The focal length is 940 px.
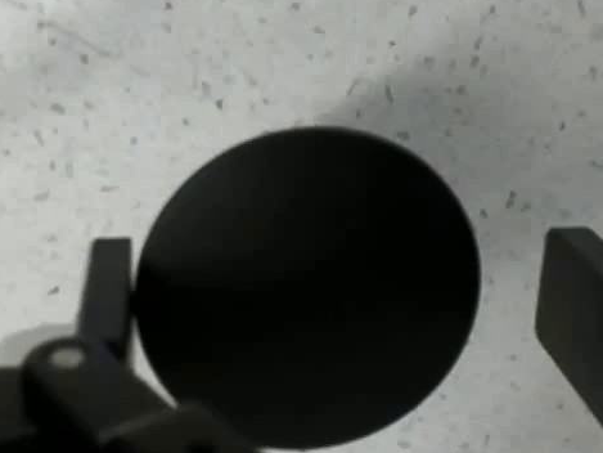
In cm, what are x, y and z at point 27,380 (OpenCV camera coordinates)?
(-3.4, 1.9, 11.6)

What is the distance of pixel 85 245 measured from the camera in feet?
0.72

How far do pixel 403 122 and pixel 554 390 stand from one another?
8.5 cm

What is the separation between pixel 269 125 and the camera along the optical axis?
218mm

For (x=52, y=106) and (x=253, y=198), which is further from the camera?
(x=52, y=106)

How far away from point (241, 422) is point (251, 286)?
0.92 inches

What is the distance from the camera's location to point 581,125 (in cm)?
23.4

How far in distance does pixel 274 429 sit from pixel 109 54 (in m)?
0.09

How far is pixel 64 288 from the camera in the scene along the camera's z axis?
221 millimetres

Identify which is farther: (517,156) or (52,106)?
(517,156)

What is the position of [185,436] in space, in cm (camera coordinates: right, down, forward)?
(-1.2, 2.2, 9.7)

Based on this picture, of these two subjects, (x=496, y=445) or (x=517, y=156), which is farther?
(x=496, y=445)

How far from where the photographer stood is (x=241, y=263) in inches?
6.11

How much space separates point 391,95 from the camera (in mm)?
221

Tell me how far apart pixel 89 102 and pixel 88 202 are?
0.078ft

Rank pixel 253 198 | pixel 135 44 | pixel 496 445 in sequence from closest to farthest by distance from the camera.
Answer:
pixel 253 198 → pixel 135 44 → pixel 496 445

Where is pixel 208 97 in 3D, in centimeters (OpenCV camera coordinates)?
(-2.1, -2.9, 21.3)

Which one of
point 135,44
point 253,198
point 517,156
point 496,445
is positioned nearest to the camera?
point 253,198

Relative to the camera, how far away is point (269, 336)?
156 millimetres

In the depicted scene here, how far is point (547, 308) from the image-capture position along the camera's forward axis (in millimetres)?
170

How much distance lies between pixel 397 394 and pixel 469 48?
0.306 ft

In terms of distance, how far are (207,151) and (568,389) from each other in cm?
11.5

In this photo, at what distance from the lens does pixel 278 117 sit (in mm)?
218
